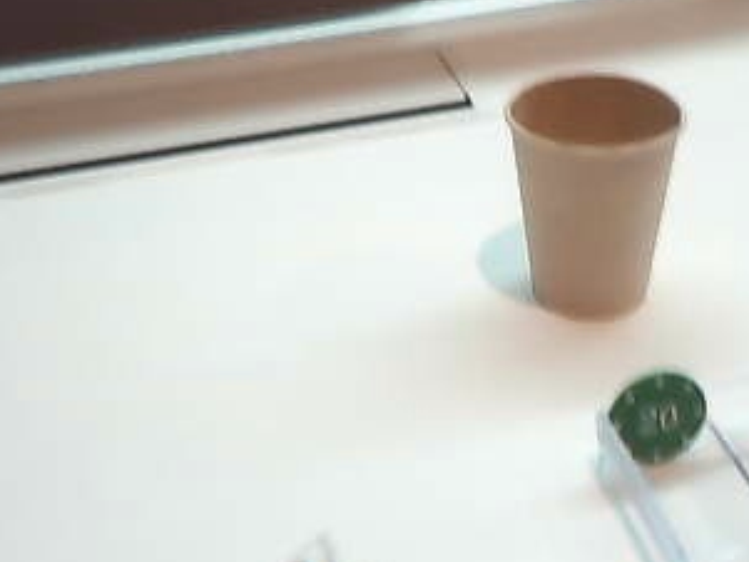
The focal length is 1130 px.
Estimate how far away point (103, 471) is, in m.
0.431
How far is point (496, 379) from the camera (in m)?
0.465
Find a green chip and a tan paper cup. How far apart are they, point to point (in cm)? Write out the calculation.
Green chip: at (660, 411), depth ≈ 40.8 cm
Tan paper cup: at (600, 234), depth ≈ 46.8 cm
Offset across the image ≈ 6.1 cm
Depth offset = 46.8 - 40.8 = 6.0 cm
Total distance = sqrt(offset across the image^2 + depth offset^2) = sqrt(6.1^2 + 6.0^2) = 8.6 cm
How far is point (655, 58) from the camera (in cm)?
73.0
